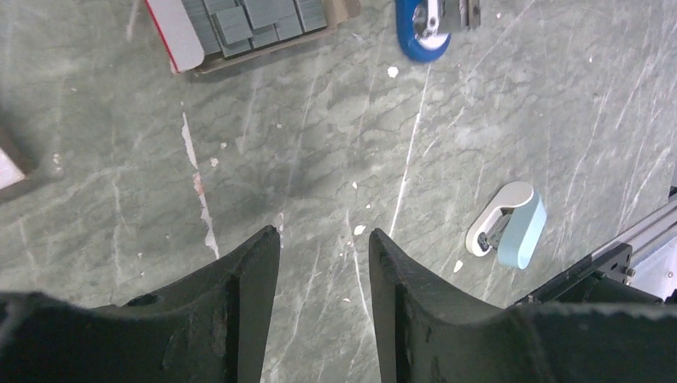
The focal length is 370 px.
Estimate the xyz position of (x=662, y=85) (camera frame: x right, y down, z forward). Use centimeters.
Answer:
(36.7, -12.0, 41.2)

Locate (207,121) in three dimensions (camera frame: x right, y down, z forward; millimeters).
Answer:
(-58, -31, 165)

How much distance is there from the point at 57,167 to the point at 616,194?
507 millimetres

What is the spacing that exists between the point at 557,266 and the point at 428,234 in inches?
8.12

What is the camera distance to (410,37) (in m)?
0.20

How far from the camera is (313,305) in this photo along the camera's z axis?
221 mm

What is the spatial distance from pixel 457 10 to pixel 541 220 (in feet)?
0.54

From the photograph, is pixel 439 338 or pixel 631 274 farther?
pixel 631 274

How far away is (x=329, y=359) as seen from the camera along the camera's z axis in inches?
9.38

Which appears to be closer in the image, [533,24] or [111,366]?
[111,366]

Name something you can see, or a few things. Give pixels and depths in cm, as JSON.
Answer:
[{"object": "staples", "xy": [259, 9], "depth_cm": 15.7}, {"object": "open red-and-white box tray", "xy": [169, 22], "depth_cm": 13.4}]

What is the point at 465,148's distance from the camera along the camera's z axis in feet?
0.85

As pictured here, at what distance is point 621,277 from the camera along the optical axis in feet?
1.51

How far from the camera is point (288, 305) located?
21.1 cm

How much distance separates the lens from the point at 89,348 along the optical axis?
0.04 metres

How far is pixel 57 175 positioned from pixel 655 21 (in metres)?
0.51

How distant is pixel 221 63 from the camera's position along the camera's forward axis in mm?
157

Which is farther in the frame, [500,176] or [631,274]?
[631,274]
